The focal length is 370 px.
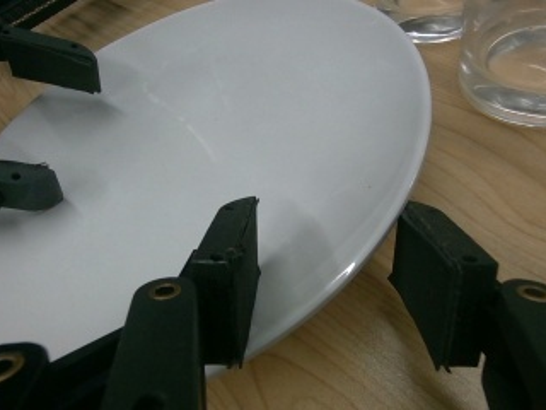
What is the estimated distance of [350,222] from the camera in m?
0.098

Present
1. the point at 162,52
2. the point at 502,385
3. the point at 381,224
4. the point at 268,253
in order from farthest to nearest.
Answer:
1. the point at 162,52
2. the point at 268,253
3. the point at 381,224
4. the point at 502,385

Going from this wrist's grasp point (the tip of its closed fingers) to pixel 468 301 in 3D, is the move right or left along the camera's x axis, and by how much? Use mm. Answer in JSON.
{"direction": "right", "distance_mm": 21}

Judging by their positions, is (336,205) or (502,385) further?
(336,205)

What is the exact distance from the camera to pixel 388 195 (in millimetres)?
95

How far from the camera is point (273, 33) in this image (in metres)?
0.191

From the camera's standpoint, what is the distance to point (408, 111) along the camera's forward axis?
0.112 metres

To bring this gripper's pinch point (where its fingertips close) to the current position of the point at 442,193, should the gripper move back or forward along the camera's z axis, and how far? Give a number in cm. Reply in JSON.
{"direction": "forward", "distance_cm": 2.4}

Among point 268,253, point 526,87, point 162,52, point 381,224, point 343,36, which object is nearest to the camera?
point 381,224

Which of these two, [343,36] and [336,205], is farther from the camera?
[343,36]

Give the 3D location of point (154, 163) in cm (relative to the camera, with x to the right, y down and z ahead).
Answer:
(-5.5, -2.0, 17.6)

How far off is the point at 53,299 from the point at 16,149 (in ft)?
0.355

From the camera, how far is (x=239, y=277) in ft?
0.245

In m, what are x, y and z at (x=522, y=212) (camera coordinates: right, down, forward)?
(0.086, 0.003, 0.122)

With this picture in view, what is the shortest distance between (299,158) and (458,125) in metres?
0.070

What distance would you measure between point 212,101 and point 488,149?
0.423 ft

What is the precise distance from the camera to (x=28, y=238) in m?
0.152

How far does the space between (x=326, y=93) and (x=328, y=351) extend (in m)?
0.104

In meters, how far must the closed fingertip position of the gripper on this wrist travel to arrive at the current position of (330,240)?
0.013

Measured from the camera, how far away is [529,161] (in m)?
0.132

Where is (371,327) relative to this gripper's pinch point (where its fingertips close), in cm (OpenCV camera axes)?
(1.6, 3.3, 0.5)

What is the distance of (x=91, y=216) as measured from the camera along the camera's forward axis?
0.534ft

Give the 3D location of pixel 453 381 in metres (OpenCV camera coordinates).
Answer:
(0.051, 0.050, 0.101)

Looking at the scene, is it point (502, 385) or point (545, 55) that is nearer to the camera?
point (502, 385)

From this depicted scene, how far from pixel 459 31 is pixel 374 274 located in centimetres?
13.3

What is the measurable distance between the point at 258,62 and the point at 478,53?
0.102m

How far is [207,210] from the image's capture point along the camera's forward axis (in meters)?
0.146
